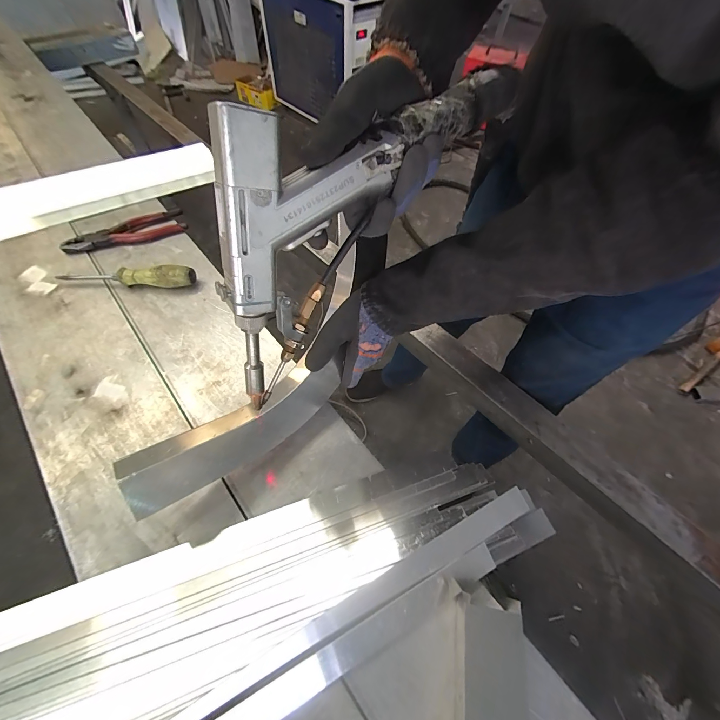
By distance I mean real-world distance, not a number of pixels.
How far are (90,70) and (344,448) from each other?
176.7cm

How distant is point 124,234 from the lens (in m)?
0.55

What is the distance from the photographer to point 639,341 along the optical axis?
0.41m

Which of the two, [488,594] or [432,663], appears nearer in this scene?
[432,663]

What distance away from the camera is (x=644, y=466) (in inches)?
40.19

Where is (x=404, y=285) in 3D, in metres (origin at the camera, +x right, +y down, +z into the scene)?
(0.046, -0.077, 0.317)

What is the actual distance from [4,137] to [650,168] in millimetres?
1142

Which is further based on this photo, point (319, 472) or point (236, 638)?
point (319, 472)

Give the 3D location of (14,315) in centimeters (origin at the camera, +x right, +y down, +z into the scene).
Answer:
(-50.7, -6.5, 45.4)

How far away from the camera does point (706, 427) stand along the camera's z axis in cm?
113.5

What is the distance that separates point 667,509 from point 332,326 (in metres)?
0.57

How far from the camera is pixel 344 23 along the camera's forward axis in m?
1.47

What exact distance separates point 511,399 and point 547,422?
0.07 m

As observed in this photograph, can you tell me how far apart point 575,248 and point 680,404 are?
1.42 m

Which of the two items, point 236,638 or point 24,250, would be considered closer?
point 236,638

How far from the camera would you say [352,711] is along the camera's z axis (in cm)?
26.5

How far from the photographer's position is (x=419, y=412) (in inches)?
44.16

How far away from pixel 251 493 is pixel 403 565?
0.18 meters

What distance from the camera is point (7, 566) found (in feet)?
2.64

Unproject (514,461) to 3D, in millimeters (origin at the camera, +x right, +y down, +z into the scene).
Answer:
(500, 327, 1000)

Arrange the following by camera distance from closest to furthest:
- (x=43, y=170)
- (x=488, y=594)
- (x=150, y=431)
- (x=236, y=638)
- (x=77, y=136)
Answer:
1. (x=236, y=638)
2. (x=488, y=594)
3. (x=150, y=431)
4. (x=43, y=170)
5. (x=77, y=136)

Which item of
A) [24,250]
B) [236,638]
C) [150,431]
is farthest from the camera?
[24,250]

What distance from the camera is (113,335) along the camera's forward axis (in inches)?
17.44
